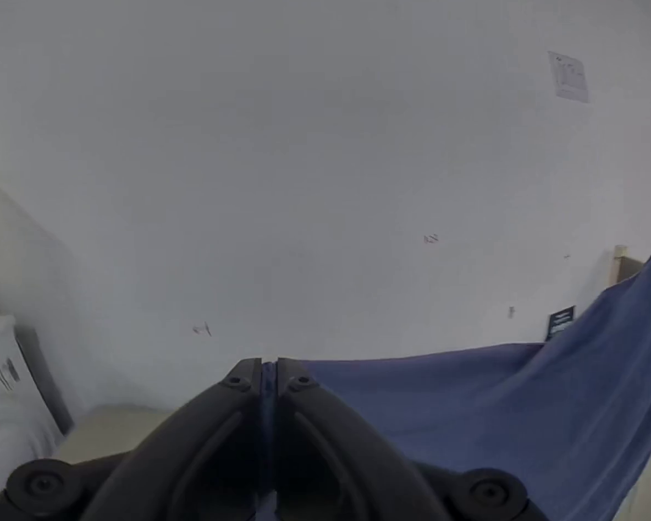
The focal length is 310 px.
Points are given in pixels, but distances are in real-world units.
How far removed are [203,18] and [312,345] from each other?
3.002 ft

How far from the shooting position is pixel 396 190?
0.775 m

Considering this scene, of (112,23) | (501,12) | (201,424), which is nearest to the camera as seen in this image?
(201,424)

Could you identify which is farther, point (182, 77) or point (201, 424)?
point (182, 77)

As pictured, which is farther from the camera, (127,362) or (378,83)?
(127,362)

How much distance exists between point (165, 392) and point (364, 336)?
0.629 meters

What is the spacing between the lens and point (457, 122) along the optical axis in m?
0.753

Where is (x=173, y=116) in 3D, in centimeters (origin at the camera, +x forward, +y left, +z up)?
(63.3, 35.9, 34.7)

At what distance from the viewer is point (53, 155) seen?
0.590 meters

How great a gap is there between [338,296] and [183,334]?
43.7 cm

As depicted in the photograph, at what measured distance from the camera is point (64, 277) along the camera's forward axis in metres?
0.689

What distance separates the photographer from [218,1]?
1.848 ft

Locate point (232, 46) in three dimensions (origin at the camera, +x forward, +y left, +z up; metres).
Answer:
(0.608, 0.208, 0.516)

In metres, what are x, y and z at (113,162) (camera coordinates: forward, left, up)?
(0.635, 0.531, 0.245)

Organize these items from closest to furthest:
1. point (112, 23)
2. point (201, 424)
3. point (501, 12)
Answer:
point (201, 424), point (112, 23), point (501, 12)

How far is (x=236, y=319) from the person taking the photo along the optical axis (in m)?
0.801

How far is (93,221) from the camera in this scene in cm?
66.5

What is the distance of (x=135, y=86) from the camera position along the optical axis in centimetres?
59.0

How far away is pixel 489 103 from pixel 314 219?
0.614m

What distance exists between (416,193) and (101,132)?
839 mm

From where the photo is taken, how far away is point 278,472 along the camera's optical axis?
0.304 feet

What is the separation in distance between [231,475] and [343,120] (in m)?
0.751
